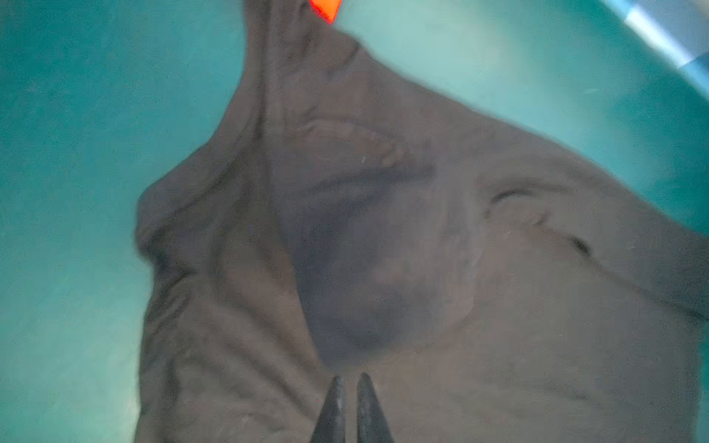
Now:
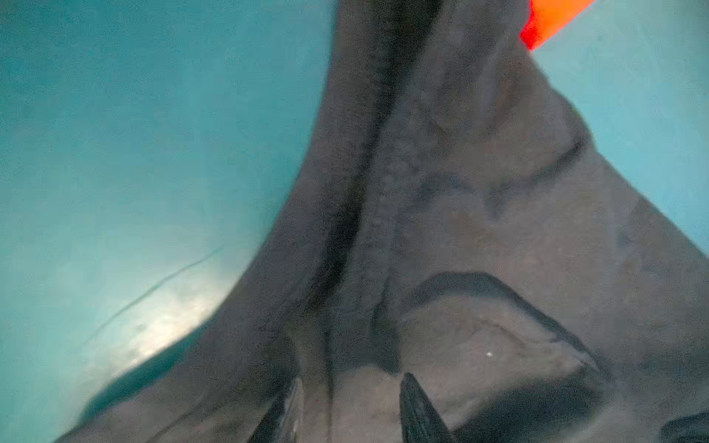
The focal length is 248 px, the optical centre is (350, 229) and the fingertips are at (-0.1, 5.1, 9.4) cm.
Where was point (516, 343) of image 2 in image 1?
[368, 144]
